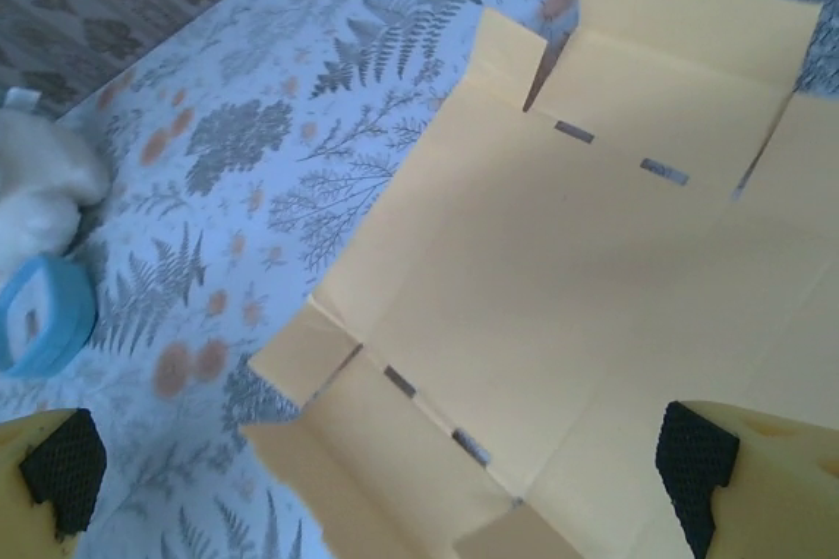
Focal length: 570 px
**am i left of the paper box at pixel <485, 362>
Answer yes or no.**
yes

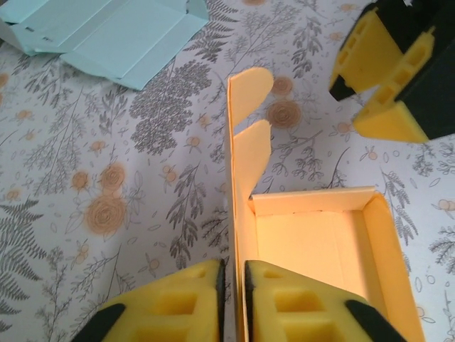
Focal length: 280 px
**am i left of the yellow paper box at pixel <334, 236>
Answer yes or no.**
yes

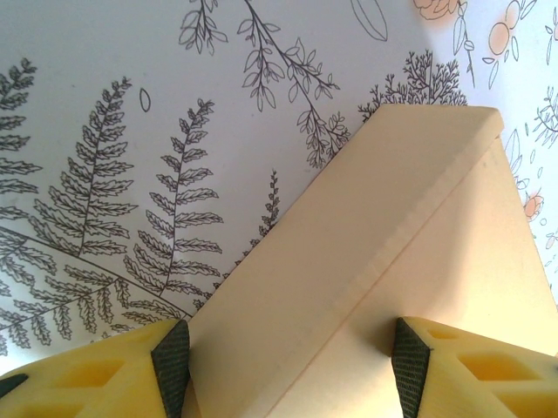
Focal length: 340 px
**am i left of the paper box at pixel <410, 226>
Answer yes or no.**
yes

